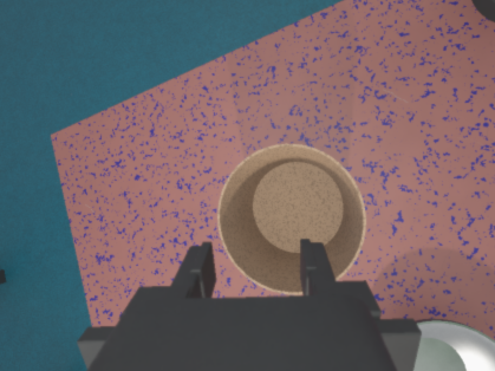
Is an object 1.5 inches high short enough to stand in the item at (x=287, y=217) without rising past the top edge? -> Yep.
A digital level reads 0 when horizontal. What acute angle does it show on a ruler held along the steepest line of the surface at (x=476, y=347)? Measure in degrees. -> 37
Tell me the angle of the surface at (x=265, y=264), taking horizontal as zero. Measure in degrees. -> 85
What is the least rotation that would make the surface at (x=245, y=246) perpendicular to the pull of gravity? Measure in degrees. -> 85
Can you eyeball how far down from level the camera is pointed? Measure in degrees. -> 73
